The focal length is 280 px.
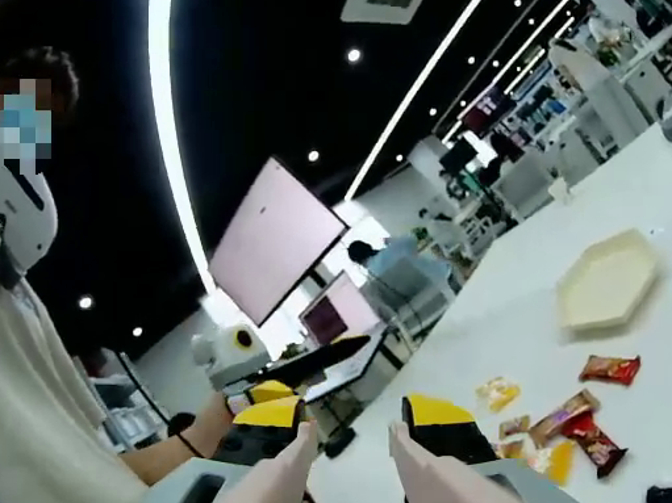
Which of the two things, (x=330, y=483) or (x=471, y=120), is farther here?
(x=471, y=120)

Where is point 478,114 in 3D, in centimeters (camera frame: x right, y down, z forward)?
(146.1, -147.5, 240.7)

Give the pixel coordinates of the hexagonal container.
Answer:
(606,283)

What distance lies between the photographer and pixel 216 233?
374.9 cm

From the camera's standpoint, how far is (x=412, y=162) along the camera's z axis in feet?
19.247

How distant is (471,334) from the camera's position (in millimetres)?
590

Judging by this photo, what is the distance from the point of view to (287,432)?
72 mm

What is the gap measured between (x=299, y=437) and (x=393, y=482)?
0.402m

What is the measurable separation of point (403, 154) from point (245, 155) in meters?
4.163

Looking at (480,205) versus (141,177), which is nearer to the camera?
(141,177)

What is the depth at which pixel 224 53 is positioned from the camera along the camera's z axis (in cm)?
173.2

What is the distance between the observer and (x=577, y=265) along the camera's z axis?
35.7 cm

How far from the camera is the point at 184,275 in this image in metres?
3.801

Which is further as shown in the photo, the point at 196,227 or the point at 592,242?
the point at 196,227

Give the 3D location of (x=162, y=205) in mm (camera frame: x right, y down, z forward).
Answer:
(-1893, -525, 2587)

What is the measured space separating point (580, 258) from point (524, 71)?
694.7cm

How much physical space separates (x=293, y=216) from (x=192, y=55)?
1.860 meters

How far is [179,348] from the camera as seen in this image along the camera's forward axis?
3989 millimetres
